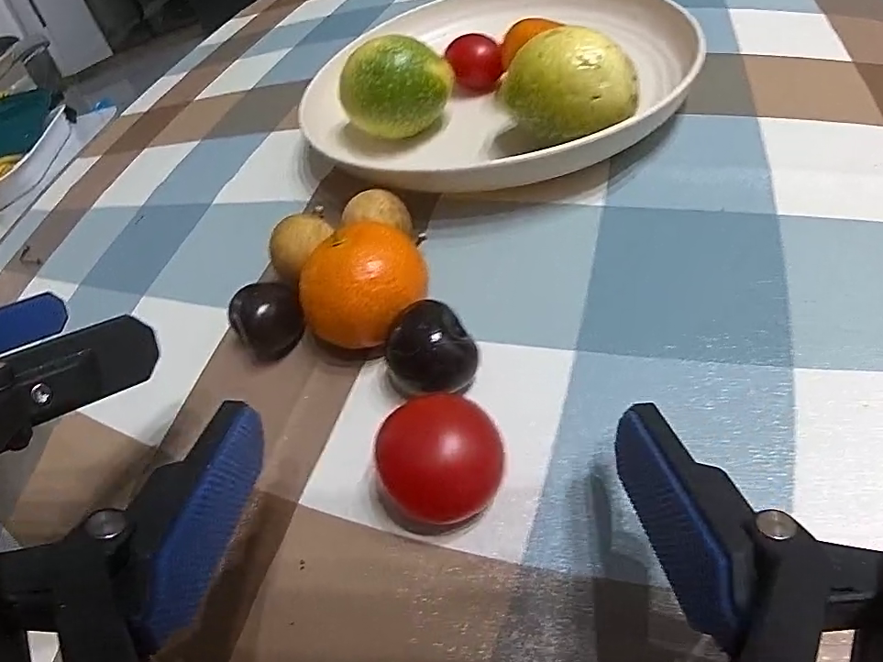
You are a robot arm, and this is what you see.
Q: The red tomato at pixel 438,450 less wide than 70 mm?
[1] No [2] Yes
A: [2]
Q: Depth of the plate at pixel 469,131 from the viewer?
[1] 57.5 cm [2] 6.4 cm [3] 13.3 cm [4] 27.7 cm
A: [4]
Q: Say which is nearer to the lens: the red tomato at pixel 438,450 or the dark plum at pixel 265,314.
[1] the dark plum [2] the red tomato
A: [2]
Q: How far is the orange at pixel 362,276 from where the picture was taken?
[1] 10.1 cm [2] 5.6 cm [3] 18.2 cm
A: [3]
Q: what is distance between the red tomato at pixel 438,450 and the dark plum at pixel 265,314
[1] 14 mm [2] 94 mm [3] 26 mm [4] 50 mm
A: [2]
